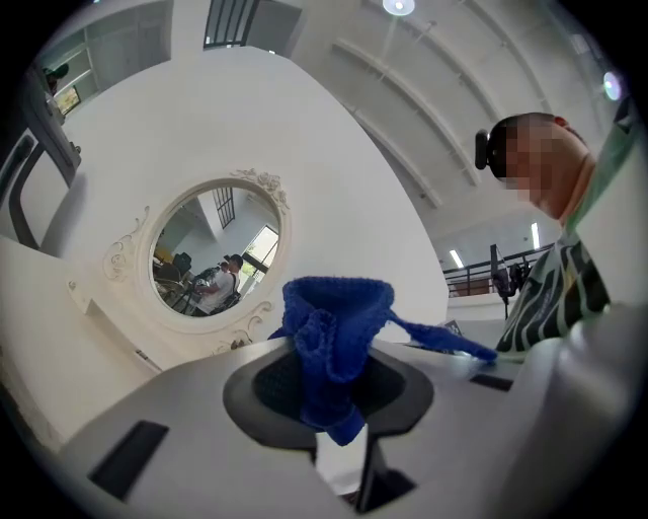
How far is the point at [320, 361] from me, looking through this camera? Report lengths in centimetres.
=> 8.1
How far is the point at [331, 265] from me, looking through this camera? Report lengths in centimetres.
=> 74.5
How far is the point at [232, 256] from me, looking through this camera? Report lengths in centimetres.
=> 58.0
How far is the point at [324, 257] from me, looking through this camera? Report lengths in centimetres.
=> 73.7
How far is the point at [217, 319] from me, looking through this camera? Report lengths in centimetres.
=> 45.3
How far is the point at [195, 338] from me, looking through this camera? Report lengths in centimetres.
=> 40.3
